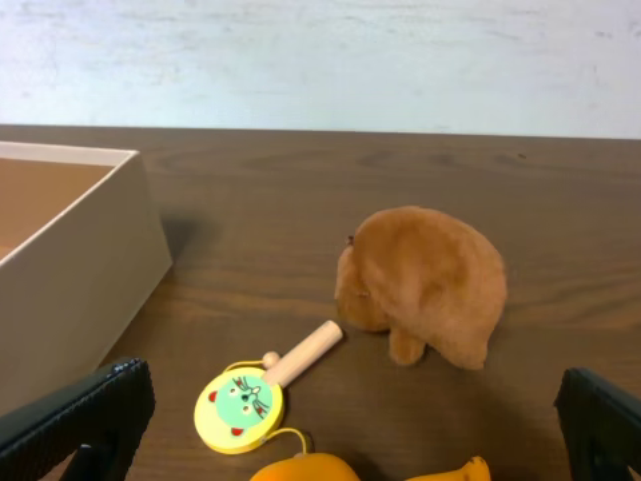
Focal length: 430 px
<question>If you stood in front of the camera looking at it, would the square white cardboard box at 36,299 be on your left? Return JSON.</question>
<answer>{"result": "no"}</answer>
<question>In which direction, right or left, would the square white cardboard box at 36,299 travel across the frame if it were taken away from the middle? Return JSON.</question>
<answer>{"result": "left"}</answer>
